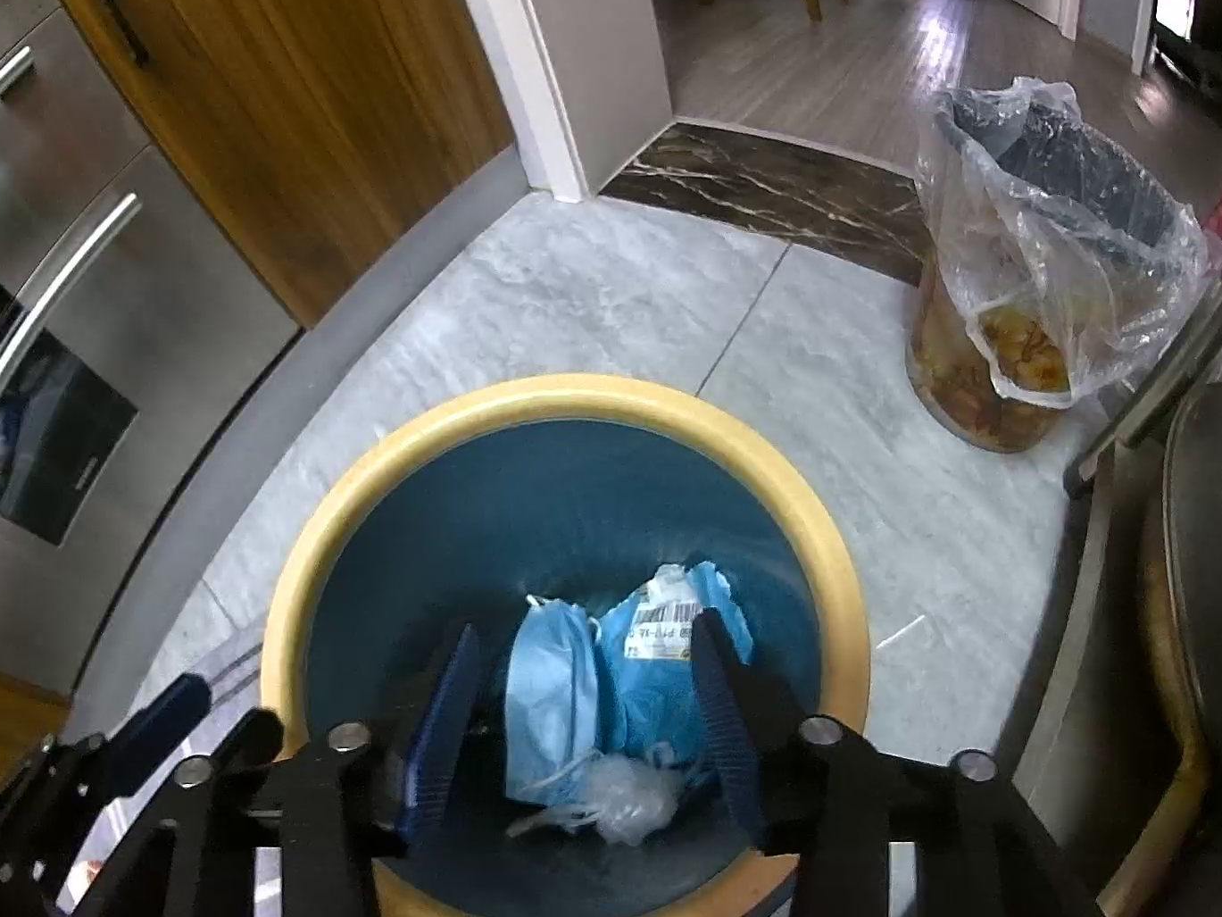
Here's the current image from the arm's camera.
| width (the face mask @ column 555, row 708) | 6 cm |
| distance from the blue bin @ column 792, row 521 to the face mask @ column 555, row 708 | 20 cm |
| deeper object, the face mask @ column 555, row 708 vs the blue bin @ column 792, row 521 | The face mask |
